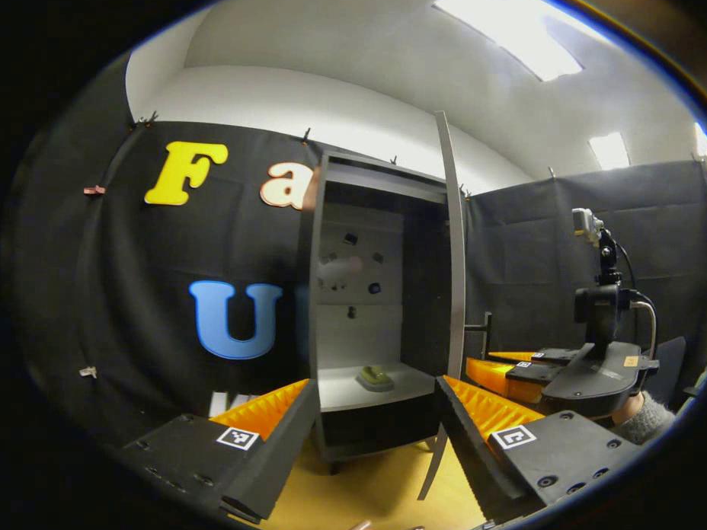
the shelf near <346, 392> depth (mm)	536
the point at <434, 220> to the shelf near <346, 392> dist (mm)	619
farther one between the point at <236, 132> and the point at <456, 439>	point at <236, 132>
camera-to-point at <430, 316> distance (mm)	701
